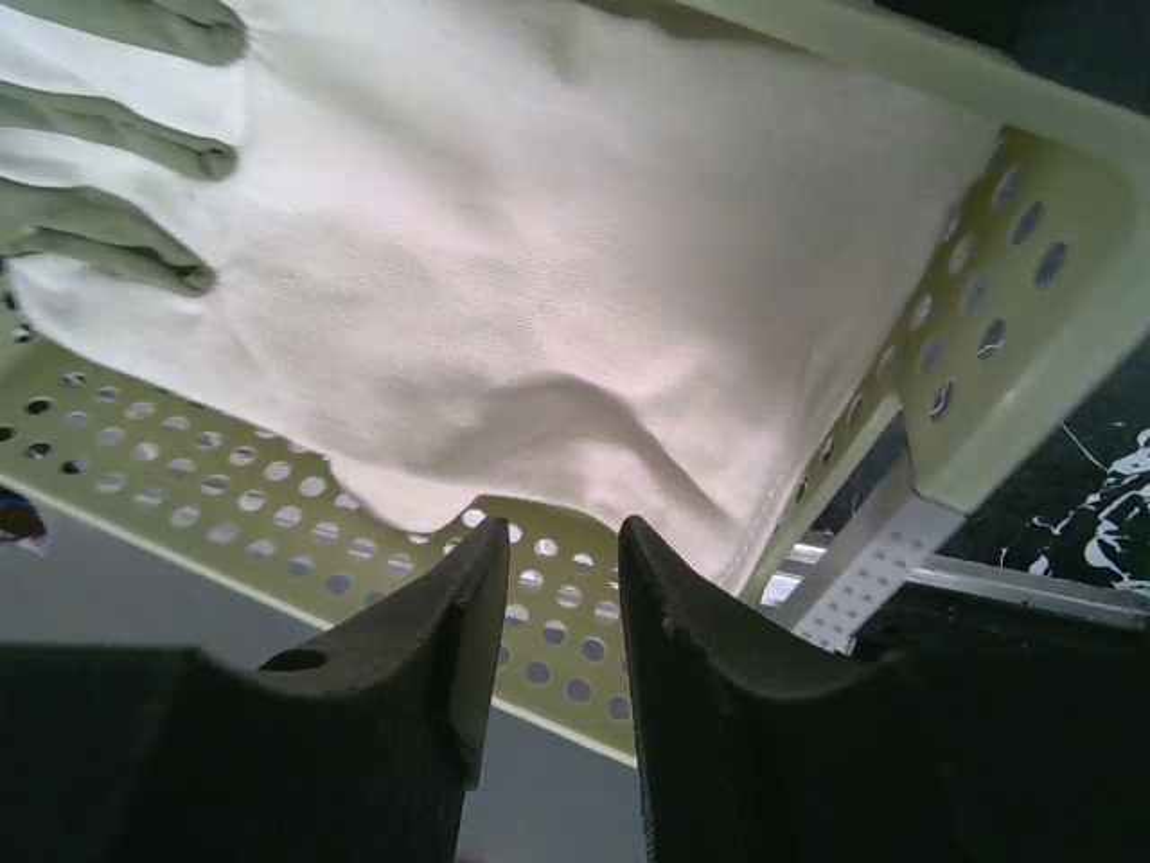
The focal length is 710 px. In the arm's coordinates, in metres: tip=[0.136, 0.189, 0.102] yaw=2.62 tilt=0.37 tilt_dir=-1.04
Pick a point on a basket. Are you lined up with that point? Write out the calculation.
Basket: pixel (1028, 306)
Spot straight below the gripper: (626, 405)
Gap right in the image ≈ 0.072 m
Gap up in the image ≈ 0.056 m
Image right, in the arm's axes = (cos(yaw), sin(yaw)) = (cos(2.62), sin(2.62)) = (-0.867, 0.498)
Image up, in the arm's axes = (-sin(yaw), cos(yaw)) = (-0.498, -0.867)
Move = gap right × image right + gap up × image up = 0.072 × (-0.867, 0.498) + 0.056 × (-0.498, -0.867) = (-0.090, -0.013) m
Goal = tip + move = (0.136, 0.189) + (-0.090, -0.013) = (0.046, 0.176) m
Length of the move = √((-0.090)² + (-0.013)²) = 0.091 m
Lined up (within 0.02 m)? 0.091 ≥ 0.02, so no
